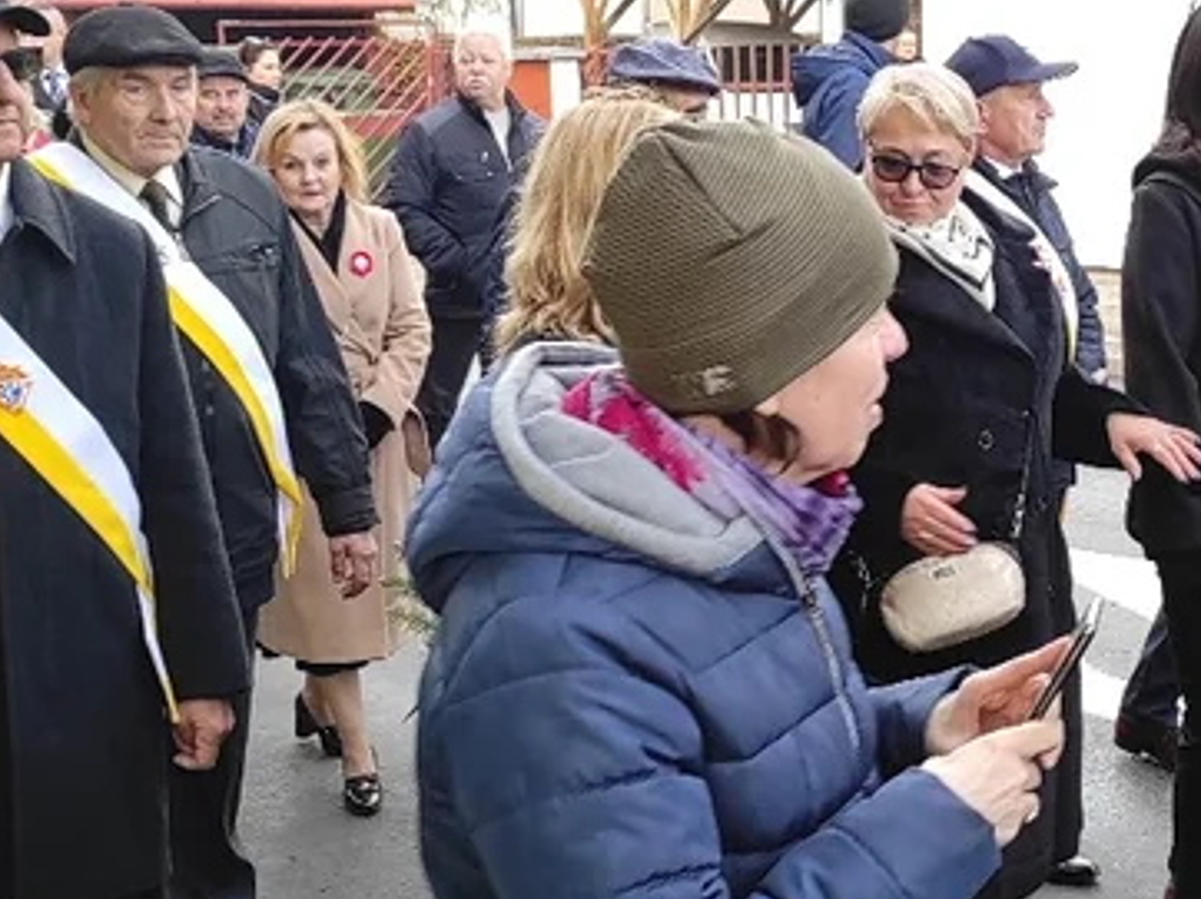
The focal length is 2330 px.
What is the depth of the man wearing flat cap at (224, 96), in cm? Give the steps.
Endpoints: (230, 47), (222, 153)
Real span ≈ 36.3 cm
Span in the image = √((230 - 222)² + (153 - 47)²) = 106 px
Distance = focal length × real span / span in the image = 2330 × 36.3 / 106 = 797.9 cm
